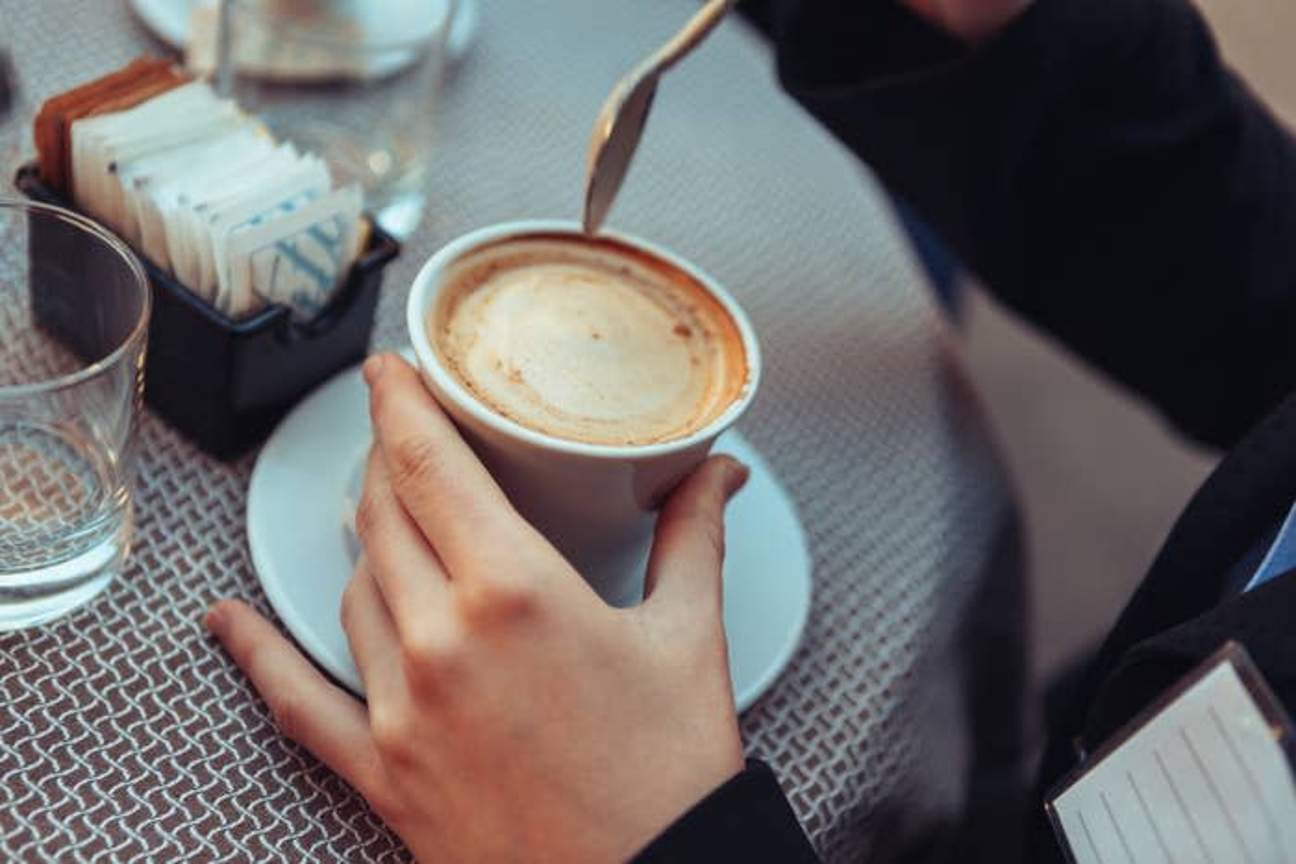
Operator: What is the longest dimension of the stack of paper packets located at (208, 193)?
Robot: Around 3.4 in
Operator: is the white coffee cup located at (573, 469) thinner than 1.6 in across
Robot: No
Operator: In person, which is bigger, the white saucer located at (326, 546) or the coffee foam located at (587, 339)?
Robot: The white saucer
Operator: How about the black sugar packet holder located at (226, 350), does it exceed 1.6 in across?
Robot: Yes
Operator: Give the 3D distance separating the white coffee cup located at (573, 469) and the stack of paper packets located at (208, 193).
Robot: Around 4.8 in
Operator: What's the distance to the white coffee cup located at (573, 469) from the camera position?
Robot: Around 17.9 in
